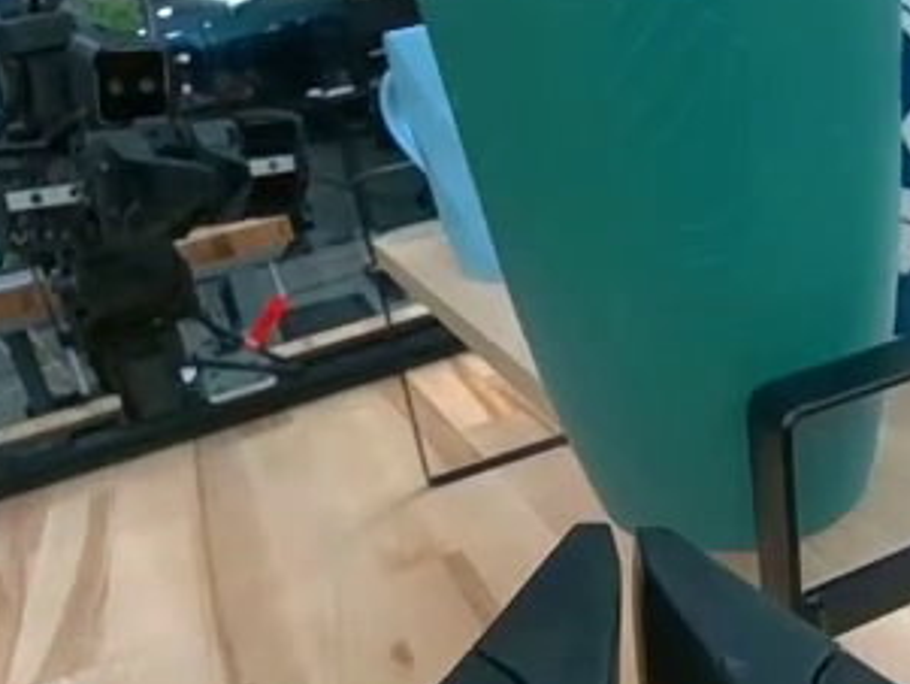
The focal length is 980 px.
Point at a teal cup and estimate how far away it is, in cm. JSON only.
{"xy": [669, 43], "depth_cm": 13.3}
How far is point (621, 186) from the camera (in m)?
0.144
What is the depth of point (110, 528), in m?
0.595
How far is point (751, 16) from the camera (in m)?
0.133
